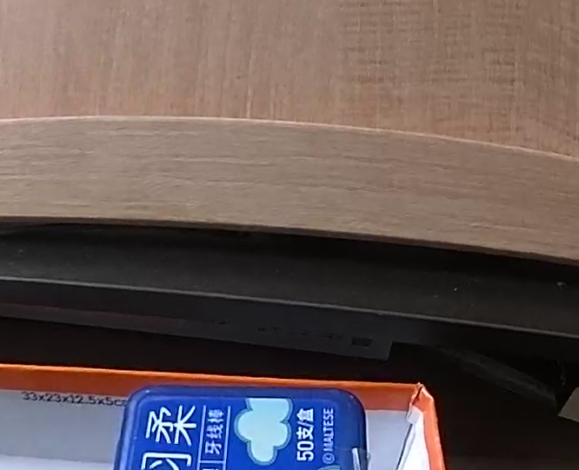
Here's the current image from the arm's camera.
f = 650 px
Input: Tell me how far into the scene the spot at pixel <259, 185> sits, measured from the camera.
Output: roughly 20.4 cm
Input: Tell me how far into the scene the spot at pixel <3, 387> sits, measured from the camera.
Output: roughly 20.1 cm
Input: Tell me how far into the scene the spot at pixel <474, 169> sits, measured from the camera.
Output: roughly 20.3 cm
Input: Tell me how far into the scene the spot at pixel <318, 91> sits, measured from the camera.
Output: roughly 21.7 cm
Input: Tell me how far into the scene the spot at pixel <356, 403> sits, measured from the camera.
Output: roughly 13.5 cm
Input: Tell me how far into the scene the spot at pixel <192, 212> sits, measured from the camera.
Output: roughly 20.5 cm
